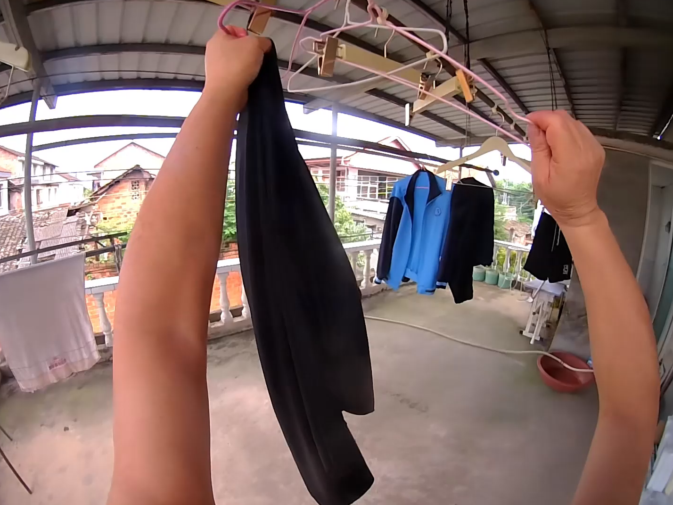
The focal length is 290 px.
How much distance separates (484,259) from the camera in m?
2.00

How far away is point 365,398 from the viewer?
1.083ft

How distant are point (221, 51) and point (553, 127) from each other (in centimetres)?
31.1

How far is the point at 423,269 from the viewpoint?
5.960 feet

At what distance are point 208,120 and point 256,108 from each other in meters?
0.07

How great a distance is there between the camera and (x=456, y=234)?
185.7cm

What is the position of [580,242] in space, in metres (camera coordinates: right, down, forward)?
(0.231, -0.011, 0.202)

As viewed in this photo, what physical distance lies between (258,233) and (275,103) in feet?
0.45

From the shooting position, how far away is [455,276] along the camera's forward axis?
1.86 metres

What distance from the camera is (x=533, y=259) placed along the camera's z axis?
77.60 inches

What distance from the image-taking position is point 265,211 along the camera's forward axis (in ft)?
0.90

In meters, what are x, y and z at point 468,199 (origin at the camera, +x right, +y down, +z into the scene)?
(0.978, -0.398, 1.974)

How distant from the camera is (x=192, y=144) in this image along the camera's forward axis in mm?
202

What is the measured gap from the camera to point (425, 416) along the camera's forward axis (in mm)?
1857

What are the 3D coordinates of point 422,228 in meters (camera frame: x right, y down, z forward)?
(0.538, -0.154, 1.771)
